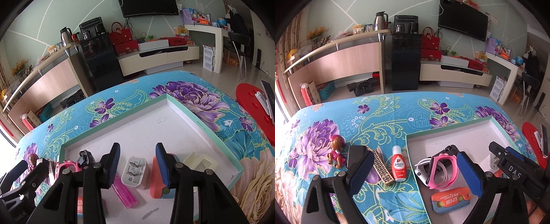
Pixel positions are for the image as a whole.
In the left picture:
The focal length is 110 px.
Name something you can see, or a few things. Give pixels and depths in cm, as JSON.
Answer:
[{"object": "pink translucent bar", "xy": [123, 191], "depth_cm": 13.1}, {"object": "white plug adapter", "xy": [134, 172], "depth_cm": 12.2}]

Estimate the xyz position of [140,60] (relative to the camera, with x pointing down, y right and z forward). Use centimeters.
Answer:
(-70.6, 3.5, 115.2)

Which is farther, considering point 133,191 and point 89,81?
point 89,81

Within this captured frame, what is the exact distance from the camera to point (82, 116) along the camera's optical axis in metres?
0.300

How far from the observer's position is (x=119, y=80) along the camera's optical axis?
1.221 metres

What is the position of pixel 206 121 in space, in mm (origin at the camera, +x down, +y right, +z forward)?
(6, 148, 191)

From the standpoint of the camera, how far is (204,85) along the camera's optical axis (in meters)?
0.278

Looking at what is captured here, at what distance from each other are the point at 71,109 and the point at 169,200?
0.409 m

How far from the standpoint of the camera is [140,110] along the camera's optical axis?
23.9 cm

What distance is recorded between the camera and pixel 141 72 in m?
1.437

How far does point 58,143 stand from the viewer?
0.815ft

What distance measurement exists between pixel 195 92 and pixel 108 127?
0.817 feet

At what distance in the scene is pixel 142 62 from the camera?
1.173 m

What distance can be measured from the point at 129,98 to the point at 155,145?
0.168m

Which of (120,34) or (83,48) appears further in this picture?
(120,34)

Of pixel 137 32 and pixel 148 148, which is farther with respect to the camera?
pixel 137 32

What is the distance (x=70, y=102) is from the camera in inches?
38.16

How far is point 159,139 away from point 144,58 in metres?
1.229
